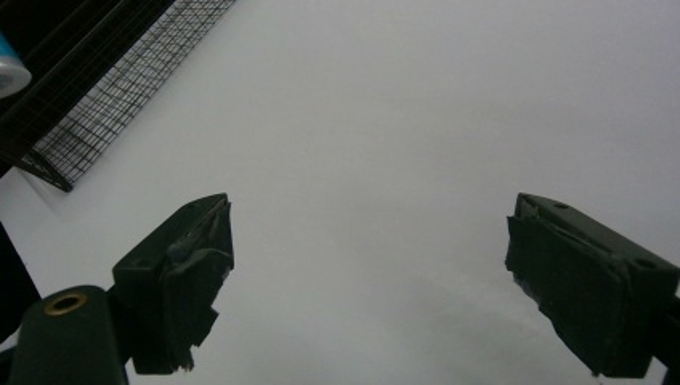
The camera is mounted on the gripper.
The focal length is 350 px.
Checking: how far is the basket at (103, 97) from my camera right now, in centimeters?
42.0 centimeters

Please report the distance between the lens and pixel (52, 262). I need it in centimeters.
29.7 centimeters

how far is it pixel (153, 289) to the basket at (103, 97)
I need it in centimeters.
45.7 centimeters

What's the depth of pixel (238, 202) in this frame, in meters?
0.246 meters

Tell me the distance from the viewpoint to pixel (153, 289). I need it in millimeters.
63 millimeters

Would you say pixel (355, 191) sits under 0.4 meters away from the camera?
yes

